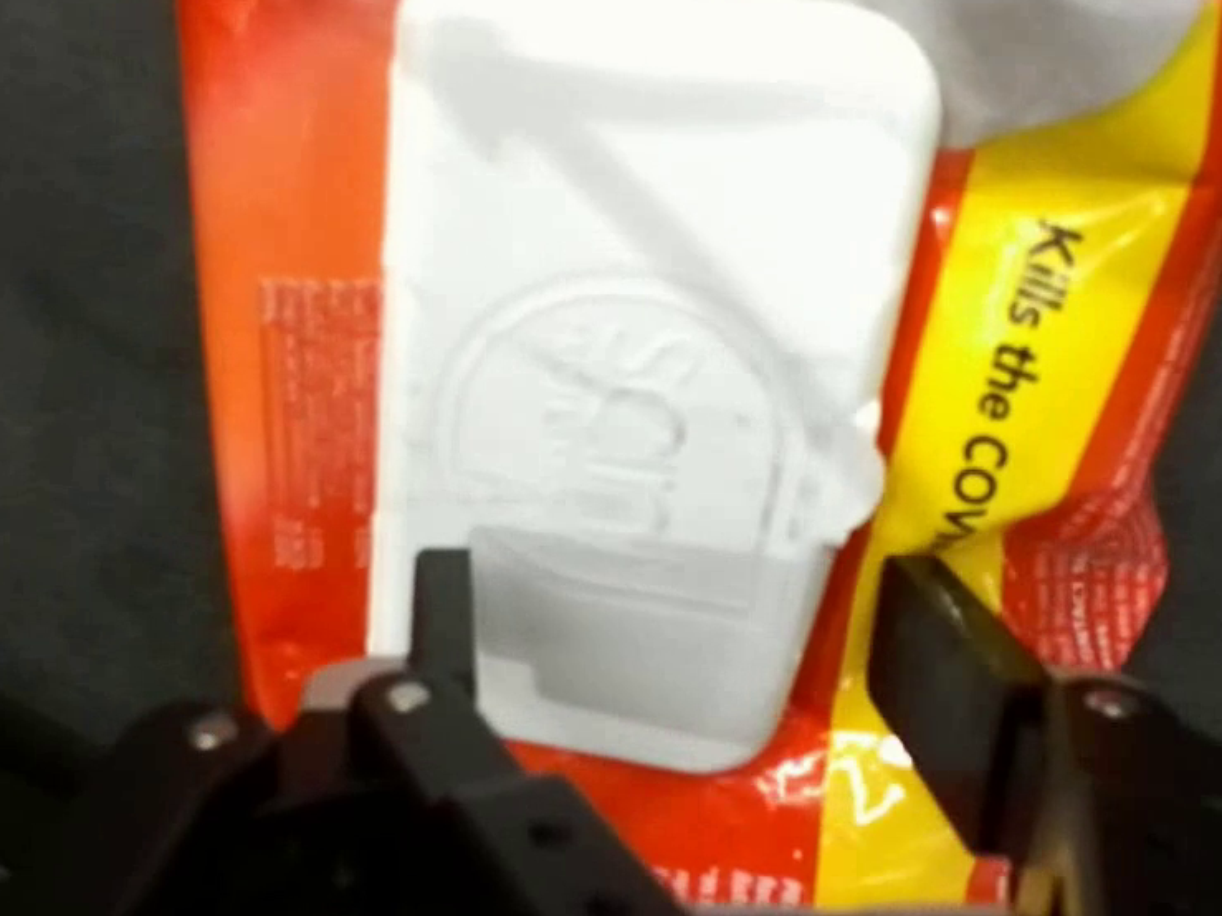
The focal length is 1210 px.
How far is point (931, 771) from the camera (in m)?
0.15
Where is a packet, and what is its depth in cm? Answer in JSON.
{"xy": [1116, 15], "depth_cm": 13.4}
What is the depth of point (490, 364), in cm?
16.4
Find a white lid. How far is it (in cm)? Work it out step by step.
Location: (662, 147)
Opposite edges: (382, 352), (876, 396)
Size in the image = √((876 − 382)² + (396 − 352)²) = 496 px
Physical size ≈ 6.6 cm
Distance from the camera = focal length × physical size / size in the image = 1210 × 6.6 / 496 = 16.1 cm
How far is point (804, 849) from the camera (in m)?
0.19
